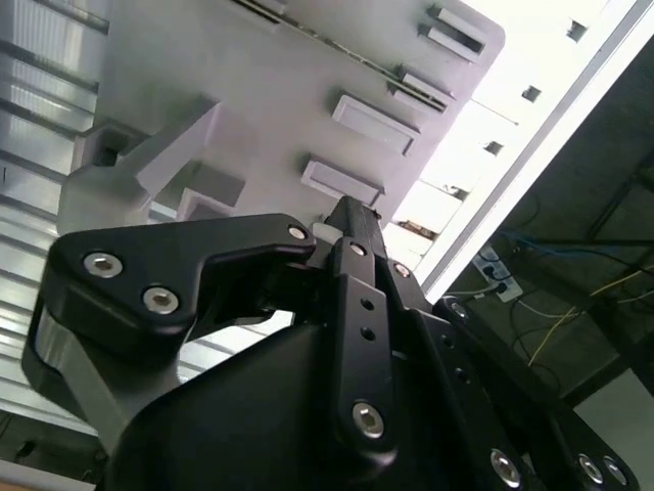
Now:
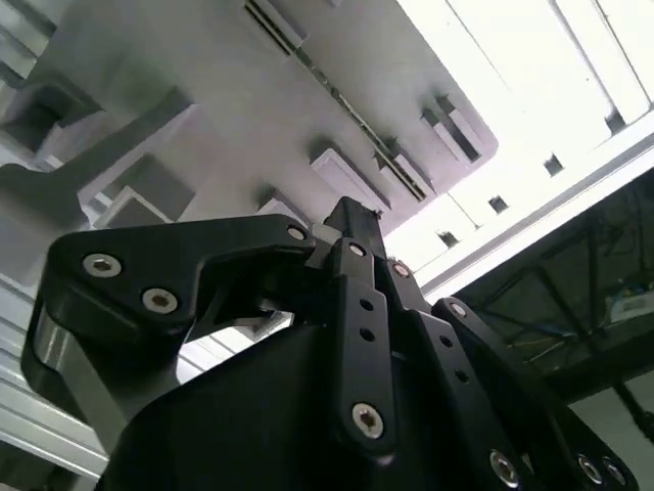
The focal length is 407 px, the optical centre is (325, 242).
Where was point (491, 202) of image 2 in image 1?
[523, 95]
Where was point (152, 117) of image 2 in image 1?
[185, 118]
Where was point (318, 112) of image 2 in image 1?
[323, 67]
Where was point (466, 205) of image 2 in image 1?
[496, 106]
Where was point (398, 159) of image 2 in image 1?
[406, 79]
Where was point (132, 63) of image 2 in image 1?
[161, 87]
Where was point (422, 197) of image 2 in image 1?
[443, 108]
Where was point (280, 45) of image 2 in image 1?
[267, 17]
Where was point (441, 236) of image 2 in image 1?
[485, 148]
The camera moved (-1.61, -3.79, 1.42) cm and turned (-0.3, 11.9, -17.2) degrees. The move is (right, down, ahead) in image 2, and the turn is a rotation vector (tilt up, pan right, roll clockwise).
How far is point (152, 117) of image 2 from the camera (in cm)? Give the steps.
Same point in image 1: (185, 118)
Lens distortion: small
Corrected for the turn = (185, 118) rotated by (0.3, -11.9, 17.2) degrees = (132, 52)
Parallax in y = 52 - 117 = -65 px
Pixels from centre = 52 - 242 = -190 px
Depth = (focal length · move down - pixels from centre · move ahead) / parallax = (407 · (-3.79) - (-190) · 1.42) / (-65) = (-1542.53 - (-269.8)) / (-65) = -1272.73 / (-65) = 19.6 cm
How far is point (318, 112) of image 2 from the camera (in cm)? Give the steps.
Same point in image 1: (323, 67)
Lens distortion: small
Corrected for the turn = (323, 67) rotated by (0.3, -11.9, 17.2) degrees = (292, 57)
Parallax in y = 57 - 112 = -55 px
Pixels from centre = 57 - 242 = -185 px
Depth = (focal length · move down - pixels from centre · move ahead) / parallax = (407 · (-3.79) - (-185) · 1.42) / (-55) = (-1542.53 - (-262.7)) / (-55) = -1279.83 / (-55) = 23.3 cm
